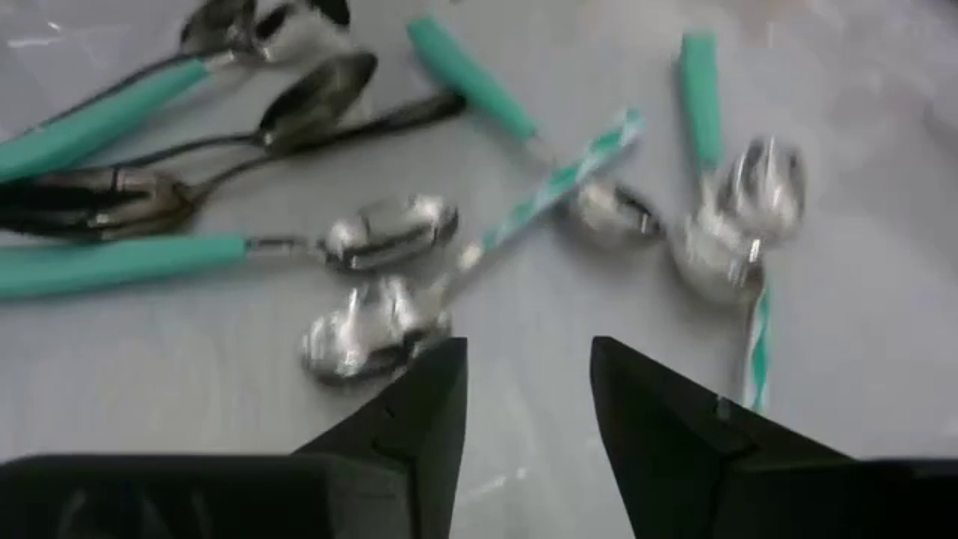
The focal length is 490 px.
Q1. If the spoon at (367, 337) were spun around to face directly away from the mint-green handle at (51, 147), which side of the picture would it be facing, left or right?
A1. Right.

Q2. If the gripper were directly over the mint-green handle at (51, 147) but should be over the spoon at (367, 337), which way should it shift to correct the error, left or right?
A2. Right.

